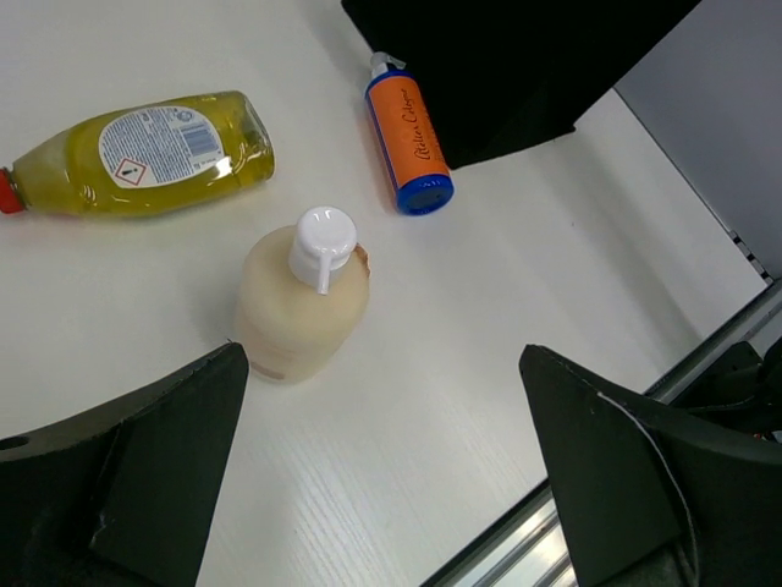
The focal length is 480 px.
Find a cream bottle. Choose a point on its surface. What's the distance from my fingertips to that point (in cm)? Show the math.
Where the fingertips would meet: pixel (386, 359), depth ≈ 14.9 cm
Cream bottle: pixel (299, 300), depth ≈ 26.1 cm
Ahead = object depth − fingertip depth = 26.1 − 14.9 = 11.2 cm
Right of the fingertips ≈ -4.9 cm
Down from the fingertips ≈ -1.8 cm
Distance = √(ahead² + right² + down²) = √(11.2² + (-4.9)² + (-1.8)²) = 12.4 cm
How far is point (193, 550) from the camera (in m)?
0.11
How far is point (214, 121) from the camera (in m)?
0.38
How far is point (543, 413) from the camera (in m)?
0.13
